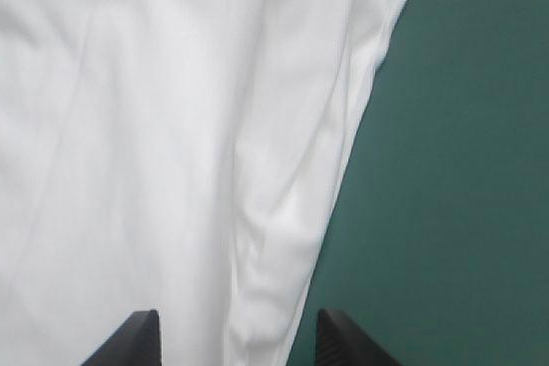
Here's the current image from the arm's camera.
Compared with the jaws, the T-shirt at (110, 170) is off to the left.
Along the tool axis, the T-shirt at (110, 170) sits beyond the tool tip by 7.0in.
